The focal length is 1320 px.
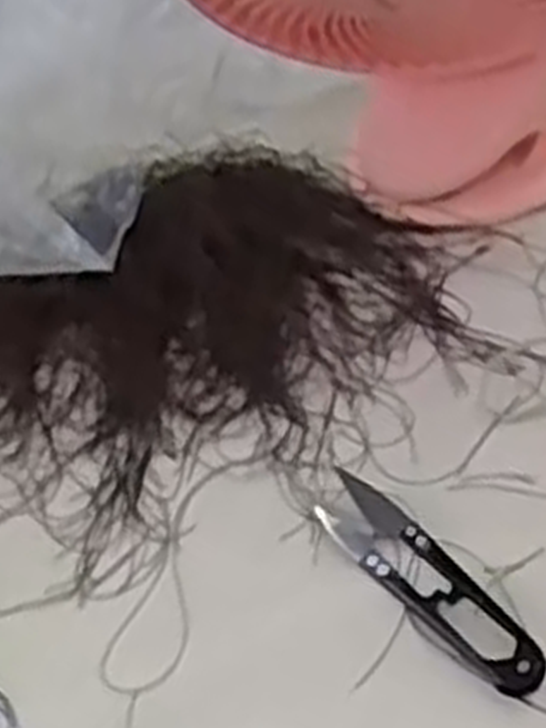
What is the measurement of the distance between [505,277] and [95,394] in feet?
0.513

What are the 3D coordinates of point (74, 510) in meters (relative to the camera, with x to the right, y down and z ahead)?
(-0.067, 0.050, 0.458)

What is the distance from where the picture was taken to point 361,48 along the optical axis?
19.28 inches

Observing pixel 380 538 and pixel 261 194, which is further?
pixel 261 194

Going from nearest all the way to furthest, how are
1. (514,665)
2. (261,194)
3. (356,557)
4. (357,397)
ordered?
(514,665) → (356,557) → (357,397) → (261,194)

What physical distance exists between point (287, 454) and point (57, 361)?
10.0 cm

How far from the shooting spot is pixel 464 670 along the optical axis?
38.5 centimetres

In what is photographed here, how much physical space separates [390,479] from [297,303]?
87mm

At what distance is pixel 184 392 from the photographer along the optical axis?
1.590 feet

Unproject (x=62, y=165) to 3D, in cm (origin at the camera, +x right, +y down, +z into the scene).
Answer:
(-8.4, -8.0, 55.1)

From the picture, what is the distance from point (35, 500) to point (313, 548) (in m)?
0.102

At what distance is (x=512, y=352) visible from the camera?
46.8 centimetres

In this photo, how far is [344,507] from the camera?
0.431 m

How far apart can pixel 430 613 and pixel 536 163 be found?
20.0cm

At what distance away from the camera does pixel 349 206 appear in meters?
0.527

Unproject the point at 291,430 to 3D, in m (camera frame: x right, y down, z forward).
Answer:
(0.006, 0.023, 0.465)

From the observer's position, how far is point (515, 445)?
443mm

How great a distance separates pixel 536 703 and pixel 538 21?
0.233m

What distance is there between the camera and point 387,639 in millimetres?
400

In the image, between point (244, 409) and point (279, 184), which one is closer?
point (244, 409)

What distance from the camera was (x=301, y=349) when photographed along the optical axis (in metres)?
0.486

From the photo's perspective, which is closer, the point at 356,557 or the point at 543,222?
the point at 356,557

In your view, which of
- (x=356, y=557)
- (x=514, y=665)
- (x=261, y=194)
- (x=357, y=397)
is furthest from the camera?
(x=261, y=194)
